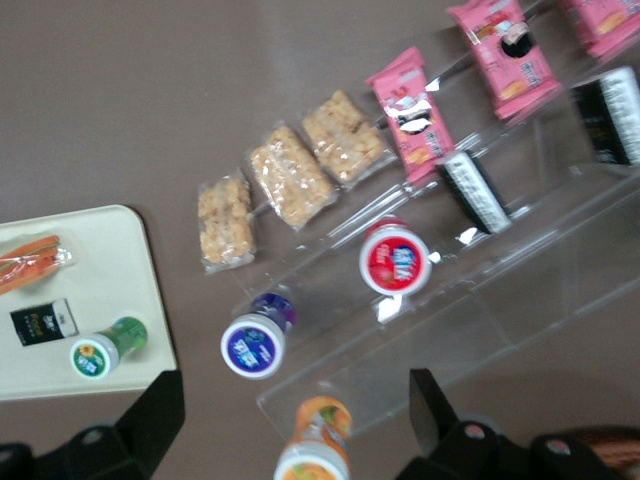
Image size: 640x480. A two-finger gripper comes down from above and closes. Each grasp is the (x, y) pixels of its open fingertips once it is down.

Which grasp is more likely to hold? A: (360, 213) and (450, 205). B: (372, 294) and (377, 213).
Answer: B

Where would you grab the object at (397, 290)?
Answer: [[350, 262], [437, 248]]

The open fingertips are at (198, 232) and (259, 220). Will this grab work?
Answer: Yes

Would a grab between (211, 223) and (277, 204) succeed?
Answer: No

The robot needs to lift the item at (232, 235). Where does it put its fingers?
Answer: [[197, 228], [260, 215]]

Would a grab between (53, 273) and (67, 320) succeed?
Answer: No

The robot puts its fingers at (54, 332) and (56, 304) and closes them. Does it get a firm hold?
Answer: No

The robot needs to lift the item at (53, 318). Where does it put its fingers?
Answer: [[41, 295], [56, 343]]

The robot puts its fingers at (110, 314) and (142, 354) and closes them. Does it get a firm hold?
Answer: No

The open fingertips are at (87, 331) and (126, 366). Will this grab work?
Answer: Yes

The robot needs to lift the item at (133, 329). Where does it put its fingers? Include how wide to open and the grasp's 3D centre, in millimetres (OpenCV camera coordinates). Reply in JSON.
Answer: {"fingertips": [[89, 325], [123, 372]], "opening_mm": 76, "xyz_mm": [-285, 142, 501]}

